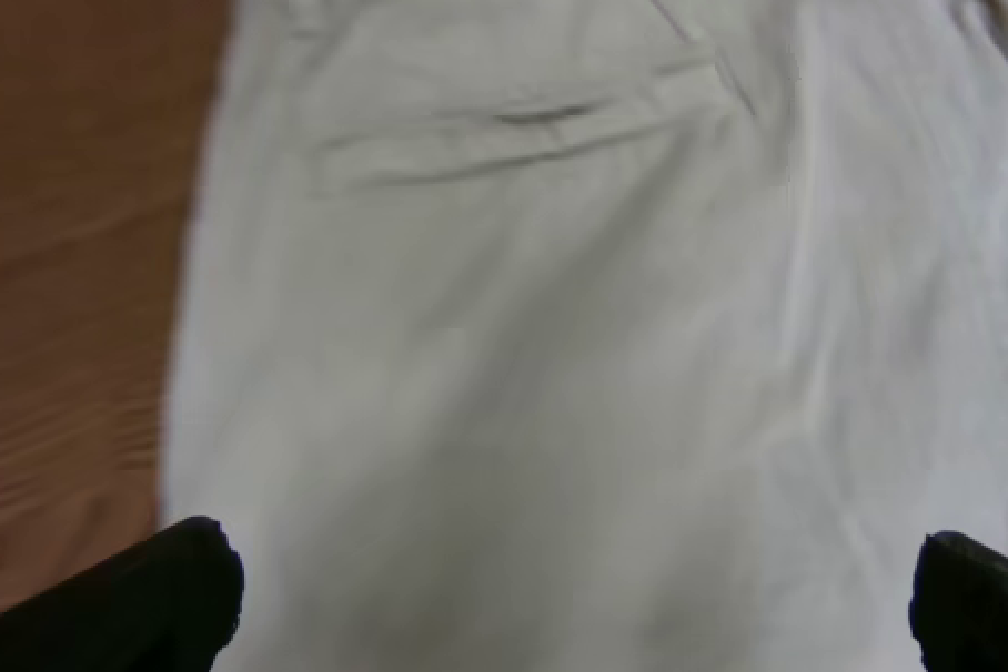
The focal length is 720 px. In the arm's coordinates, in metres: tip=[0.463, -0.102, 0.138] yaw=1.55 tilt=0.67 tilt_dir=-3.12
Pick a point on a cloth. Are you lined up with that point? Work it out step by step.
Cloth: at (738, 253)
Where the gripper would land if lowered vertically: (584, 498)
Offset right in the picture ≈ 0.051 m
Offset up in the picture ≈ 0.082 m
Picture right, in the arm's axes = (cos(yaw), sin(yaw)) = (cos(1.55), sin(1.55)) = (0.021, 1.000)
Picture up, in the arm's axes = (-sin(yaw), cos(yaw)) = (-1.000, 0.021)
Move = offset right * picture right + offset up * picture up = 0.051 * (0.021, 1.000) + 0.082 * (-1.000, 0.021) = (-0.081, 0.053) m
Target = tip + move = (0.463, -0.102) + (-0.081, 0.053) = (0.382, -0.049) m
Distance to move = sqrt((-0.081)^2 + 0.053^2) = 0.097 m
Lined up (within 0.02 m)? 0.097 >= 0.02, so no
